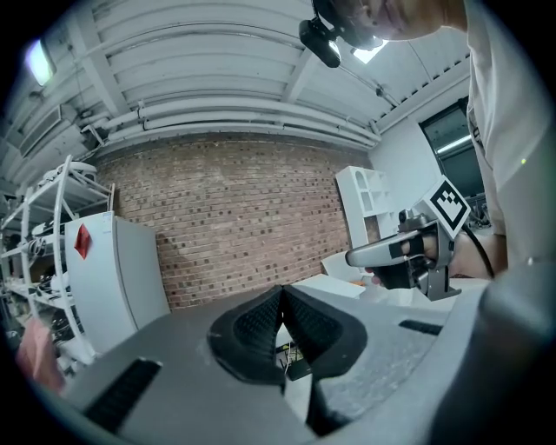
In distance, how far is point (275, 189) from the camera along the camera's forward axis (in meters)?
1.411

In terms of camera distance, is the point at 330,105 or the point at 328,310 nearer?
the point at 328,310

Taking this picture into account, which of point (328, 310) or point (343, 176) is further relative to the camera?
point (343, 176)

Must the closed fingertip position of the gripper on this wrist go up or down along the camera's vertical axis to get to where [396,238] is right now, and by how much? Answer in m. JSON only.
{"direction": "up", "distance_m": 0.029}

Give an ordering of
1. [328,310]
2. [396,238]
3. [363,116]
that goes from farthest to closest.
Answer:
[363,116] > [396,238] > [328,310]

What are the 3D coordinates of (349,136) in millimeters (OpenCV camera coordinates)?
(1106, -1328, 1689)

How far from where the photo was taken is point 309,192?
1559 millimetres

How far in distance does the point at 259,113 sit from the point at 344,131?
127.3cm

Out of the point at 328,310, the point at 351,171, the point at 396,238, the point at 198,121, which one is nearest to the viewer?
the point at 328,310

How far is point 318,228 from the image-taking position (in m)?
1.519

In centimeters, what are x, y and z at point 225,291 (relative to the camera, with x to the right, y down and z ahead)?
(-48.6, 64.7, 107.5)

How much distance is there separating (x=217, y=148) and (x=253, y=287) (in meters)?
1.498

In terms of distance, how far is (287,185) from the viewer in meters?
1.472

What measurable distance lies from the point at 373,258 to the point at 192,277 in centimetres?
131.3

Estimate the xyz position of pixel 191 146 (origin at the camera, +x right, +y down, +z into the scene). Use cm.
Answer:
(-94.3, -81.3, 116.1)

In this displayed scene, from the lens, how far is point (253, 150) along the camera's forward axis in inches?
54.98

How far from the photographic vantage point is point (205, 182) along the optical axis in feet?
3.831

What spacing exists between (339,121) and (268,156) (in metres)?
1.074

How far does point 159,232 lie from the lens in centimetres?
95.3

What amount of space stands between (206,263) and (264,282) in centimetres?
57.5

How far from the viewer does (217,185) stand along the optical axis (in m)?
1.206

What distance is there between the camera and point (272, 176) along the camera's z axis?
1422 mm

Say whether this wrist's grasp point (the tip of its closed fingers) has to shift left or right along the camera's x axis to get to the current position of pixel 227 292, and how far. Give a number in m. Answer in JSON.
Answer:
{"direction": "left", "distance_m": 0.480}

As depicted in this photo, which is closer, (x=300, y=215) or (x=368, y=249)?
(x=368, y=249)

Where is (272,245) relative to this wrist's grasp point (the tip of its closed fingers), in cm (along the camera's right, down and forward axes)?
(-6.9, 19.0, 118.7)

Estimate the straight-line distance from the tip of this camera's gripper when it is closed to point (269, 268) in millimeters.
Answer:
1217

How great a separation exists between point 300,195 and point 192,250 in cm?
125.9
